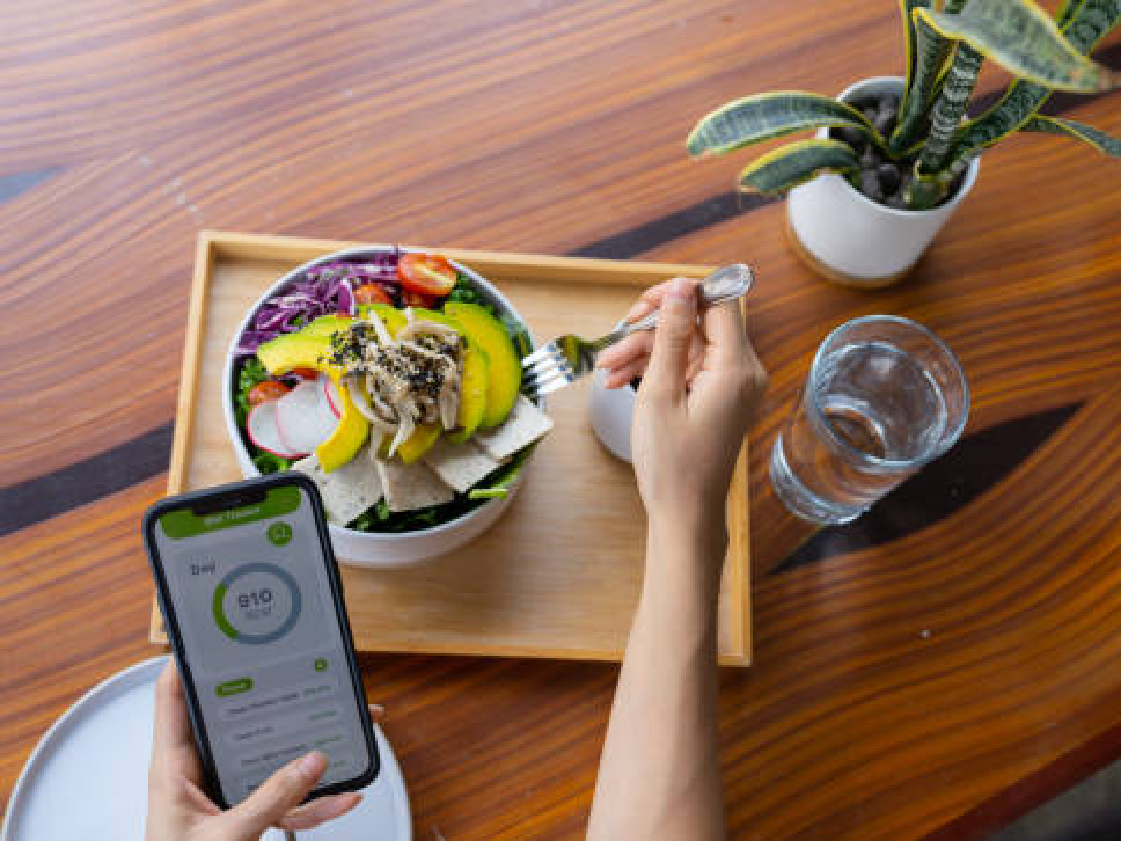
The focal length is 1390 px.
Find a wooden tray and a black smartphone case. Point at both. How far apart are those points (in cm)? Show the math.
Wooden tray: pixel (554, 510), depth ≈ 79.3 cm
Black smartphone case: pixel (177, 640), depth ≈ 67.7 cm
Difference in the image plane ≈ 19.0 cm
Depth difference = 79.3 - 67.7 = 11.6 cm
Straight-line distance = sqrt(difference in the image plane^2 + depth difference^2) = sqrt(19.0^2 + 11.6^2) = 22.3 cm
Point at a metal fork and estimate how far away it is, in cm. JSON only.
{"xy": [584, 350], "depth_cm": 77.6}
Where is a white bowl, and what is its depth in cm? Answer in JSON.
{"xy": [378, 540], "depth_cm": 71.6}
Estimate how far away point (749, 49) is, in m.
0.90
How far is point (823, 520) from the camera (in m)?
0.82
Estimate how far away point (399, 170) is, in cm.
85.2
